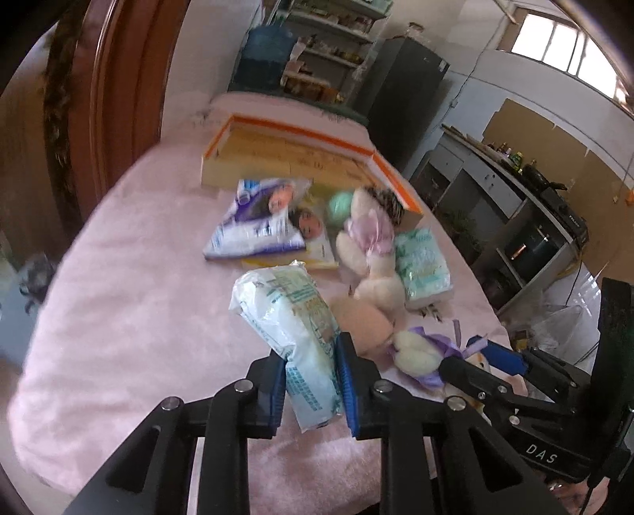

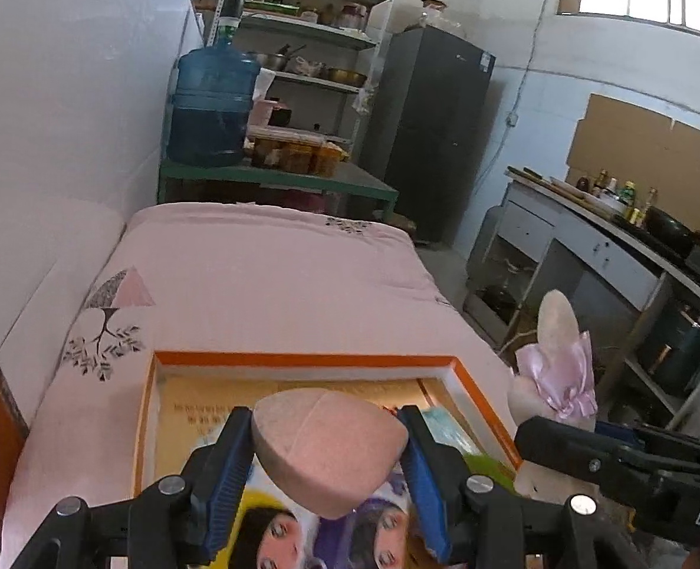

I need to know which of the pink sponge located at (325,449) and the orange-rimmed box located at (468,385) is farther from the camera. orange-rimmed box
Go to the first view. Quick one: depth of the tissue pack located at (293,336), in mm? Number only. 88
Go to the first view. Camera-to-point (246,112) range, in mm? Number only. 510
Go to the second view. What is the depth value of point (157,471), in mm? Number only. 199
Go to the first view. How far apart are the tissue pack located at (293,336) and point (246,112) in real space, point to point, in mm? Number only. 638
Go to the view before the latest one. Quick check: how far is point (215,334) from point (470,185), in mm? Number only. 1749
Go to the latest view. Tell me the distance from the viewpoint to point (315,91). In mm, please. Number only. 2174
